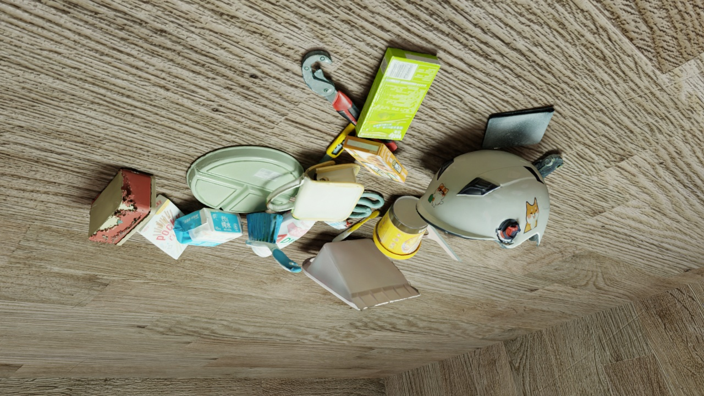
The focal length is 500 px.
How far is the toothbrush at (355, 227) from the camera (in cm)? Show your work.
Edge pixels: (333, 242), (379, 211)
True size across the line of sight ≈ 13.7 cm
Size in the image = √((379 − 333)² + (242 − 211)²) = 55 px
Depth = focal length × true size ÷ size in the image = 500 × 13.7 ÷ 55 = 124.5 cm
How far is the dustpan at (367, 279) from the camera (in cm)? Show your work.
Edge pixels: (302, 266), (418, 295)
True size across the line of sight ≈ 30.8 cm
Size in the image = √((418 − 302)² + (295 − 266)²) = 120 px
Depth = focal length × true size ÷ size in the image = 500 × 30.8 ÷ 120 = 128.3 cm
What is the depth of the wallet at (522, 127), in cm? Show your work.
Edge pixels: (482, 147), (554, 108)
True size across the line of sight ≈ 15.5 cm
Size in the image = √((554 − 482)² + (147 − 108)²) = 82 px
Depth = focal length × true size ÷ size in the image = 500 × 15.5 ÷ 82 = 94.5 cm
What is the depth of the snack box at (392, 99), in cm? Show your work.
Edge pixels: (415, 52), (380, 138)
True size across the line of sight ≈ 14.8 cm
Size in the image = √((415 − 380)² + (138 − 52)²) = 93 px
Depth = focal length × true size ÷ size in the image = 500 × 14.8 ÷ 93 = 79.6 cm
